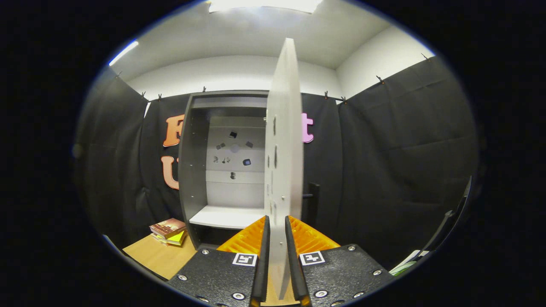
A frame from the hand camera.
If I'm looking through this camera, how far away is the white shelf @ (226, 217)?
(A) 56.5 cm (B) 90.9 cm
A
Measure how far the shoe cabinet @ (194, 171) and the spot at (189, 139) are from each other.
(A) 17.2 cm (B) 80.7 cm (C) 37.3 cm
A
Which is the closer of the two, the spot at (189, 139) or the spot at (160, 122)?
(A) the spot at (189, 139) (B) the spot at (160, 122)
A
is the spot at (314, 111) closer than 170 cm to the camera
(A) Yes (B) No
A
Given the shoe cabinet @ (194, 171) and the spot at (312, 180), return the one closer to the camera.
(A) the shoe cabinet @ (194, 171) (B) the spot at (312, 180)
A
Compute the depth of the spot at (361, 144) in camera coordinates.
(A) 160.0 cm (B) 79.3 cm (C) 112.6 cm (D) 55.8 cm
C
